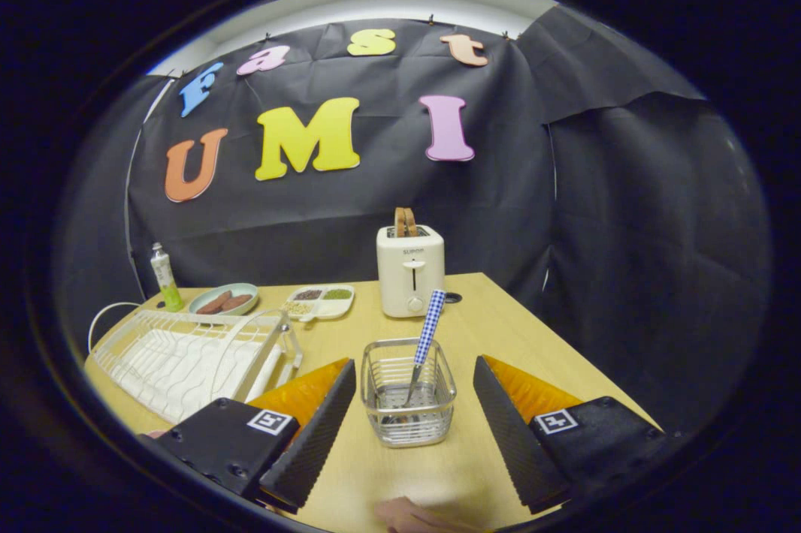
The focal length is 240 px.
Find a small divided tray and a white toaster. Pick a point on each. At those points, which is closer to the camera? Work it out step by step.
Small divided tray: at (308, 305), depth: about 49.8 cm
White toaster: at (408, 254), depth: about 41.4 cm
Comparison: 41.4 < 49.8
Closer: white toaster
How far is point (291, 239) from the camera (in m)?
0.680
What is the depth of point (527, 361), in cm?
31.1
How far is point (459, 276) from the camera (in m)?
0.706
